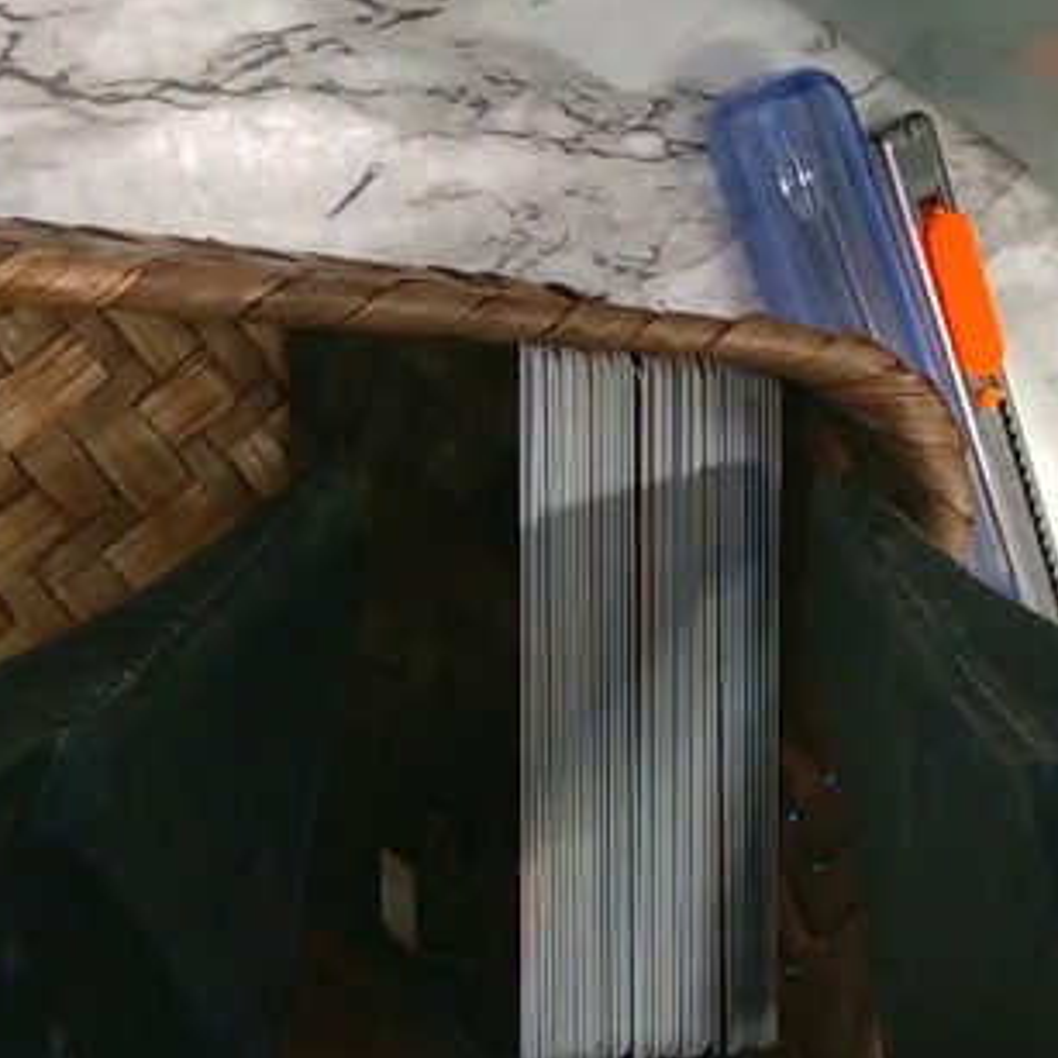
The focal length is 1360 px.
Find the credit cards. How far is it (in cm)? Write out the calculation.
Position in the image: (649, 708)
Edges: (523, 710), (778, 708)
Apparent size = sqrt((778 - 523)**2 + (710 - 708)**2) = 255 px
Real size ~ 2.9 cm
Depth = focal length * real size / apparent size = 1360 * 2.9 / 255 = 15.5 cm
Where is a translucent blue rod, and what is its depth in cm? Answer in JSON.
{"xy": [818, 218], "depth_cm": 20.7}
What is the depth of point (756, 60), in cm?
21.8
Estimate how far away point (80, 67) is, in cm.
17.3
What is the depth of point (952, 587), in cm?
10.6
